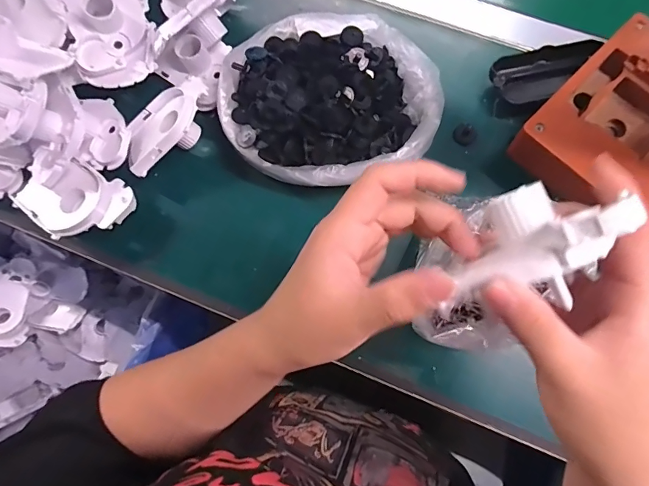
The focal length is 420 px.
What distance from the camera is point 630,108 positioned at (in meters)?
0.342

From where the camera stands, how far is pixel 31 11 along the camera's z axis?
394 millimetres

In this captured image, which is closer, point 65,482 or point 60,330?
point 65,482

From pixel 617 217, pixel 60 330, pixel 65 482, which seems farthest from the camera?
pixel 60 330

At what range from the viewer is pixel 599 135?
12.48 inches

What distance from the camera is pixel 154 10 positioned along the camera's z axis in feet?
1.424

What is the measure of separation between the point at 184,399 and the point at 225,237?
161 mm

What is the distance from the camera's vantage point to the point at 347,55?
1.236 feet

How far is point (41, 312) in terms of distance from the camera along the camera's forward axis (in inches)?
27.16

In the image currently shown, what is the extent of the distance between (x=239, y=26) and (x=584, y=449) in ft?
1.516

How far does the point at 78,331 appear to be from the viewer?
2.381 ft

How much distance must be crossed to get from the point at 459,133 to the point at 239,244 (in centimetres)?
23.3

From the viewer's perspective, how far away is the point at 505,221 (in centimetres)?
19.0

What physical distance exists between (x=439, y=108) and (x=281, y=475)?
12.20 inches

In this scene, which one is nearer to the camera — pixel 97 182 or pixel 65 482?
pixel 65 482

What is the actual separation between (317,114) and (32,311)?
58.1 centimetres

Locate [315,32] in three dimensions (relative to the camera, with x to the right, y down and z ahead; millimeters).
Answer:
(-7, -192, 382)

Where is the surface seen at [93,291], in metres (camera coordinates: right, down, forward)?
(-0.379, 0.079, 0.730)

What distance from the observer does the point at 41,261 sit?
2.146 feet

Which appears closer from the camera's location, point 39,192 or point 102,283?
point 39,192

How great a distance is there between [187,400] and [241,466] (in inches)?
2.19

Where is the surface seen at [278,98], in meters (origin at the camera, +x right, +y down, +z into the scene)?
(-0.038, -0.123, 0.360)

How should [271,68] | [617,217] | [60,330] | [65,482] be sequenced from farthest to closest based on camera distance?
[60,330], [271,68], [65,482], [617,217]
